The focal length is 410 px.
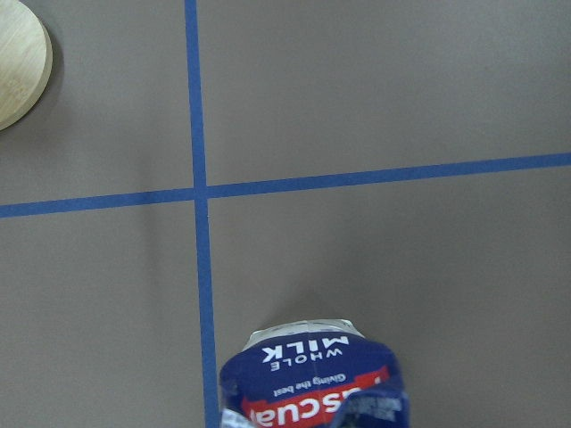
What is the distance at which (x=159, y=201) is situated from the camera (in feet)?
1.07

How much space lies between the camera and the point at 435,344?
11.84 inches

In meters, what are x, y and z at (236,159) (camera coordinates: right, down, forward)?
(-0.039, -0.046, 0.330)

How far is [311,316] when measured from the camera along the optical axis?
1.005 ft

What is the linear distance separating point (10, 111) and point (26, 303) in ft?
0.50

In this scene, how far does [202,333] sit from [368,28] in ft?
0.92

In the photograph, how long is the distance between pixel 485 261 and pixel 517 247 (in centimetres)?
2.7

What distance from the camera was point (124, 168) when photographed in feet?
1.08

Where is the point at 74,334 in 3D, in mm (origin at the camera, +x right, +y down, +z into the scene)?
(-157, 88, 308)

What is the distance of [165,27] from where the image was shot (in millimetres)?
353

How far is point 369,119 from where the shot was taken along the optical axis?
1.092ft

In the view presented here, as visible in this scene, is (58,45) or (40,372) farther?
(58,45)

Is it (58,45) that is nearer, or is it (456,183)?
(456,183)

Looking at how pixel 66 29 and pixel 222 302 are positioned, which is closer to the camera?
pixel 222 302

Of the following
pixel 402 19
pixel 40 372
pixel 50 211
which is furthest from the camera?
pixel 402 19

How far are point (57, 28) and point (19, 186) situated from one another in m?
0.14

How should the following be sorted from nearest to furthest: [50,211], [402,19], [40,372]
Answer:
1. [40,372]
2. [50,211]
3. [402,19]

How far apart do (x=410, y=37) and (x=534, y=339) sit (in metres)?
0.25

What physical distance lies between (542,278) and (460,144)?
0.383ft

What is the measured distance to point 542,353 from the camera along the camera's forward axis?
0.30m

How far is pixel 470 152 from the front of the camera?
32.6 cm

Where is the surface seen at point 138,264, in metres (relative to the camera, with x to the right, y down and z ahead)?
(-0.112, 0.037, 0.316)

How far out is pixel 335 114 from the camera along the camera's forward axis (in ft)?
1.10
